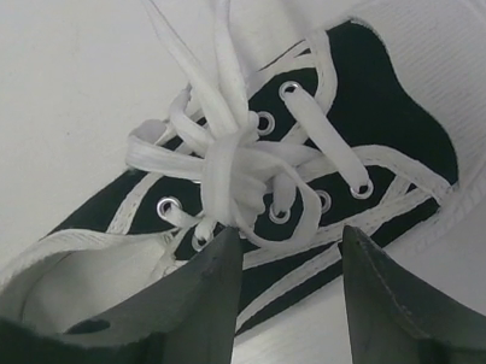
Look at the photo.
To bring the tool in line with the shoe, nudge it right.
The approach depth from the fingertips to the shoe is about 4.2 centimetres.
